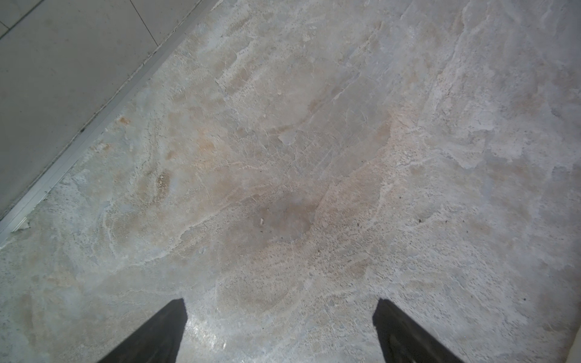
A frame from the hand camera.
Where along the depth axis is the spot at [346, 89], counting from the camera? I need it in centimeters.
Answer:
About 21 cm.
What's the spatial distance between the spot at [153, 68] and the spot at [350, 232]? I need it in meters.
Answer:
About 0.24 m.
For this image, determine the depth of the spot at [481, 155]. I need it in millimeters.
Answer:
About 199 mm.
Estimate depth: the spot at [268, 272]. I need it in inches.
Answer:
About 7 in.
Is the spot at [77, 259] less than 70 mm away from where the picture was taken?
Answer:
No.
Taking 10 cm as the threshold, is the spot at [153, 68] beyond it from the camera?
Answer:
Yes.
